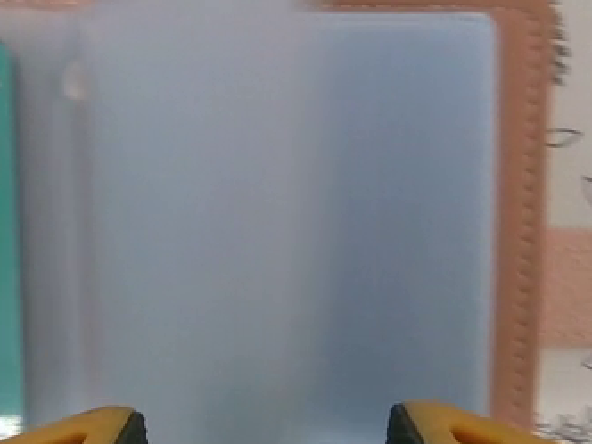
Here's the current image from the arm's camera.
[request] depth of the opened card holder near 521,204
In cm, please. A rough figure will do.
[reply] I'd estimate 13 centimeters.
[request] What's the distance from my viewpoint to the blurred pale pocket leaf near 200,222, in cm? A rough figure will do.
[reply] Around 12 centimeters.
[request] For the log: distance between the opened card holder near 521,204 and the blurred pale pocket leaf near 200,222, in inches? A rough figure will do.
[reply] Straight line: 2 inches.
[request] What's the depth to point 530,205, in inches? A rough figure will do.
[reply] Looks like 5 inches.
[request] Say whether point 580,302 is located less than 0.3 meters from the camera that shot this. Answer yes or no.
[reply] Yes.
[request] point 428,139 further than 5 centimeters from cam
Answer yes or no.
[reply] Yes.
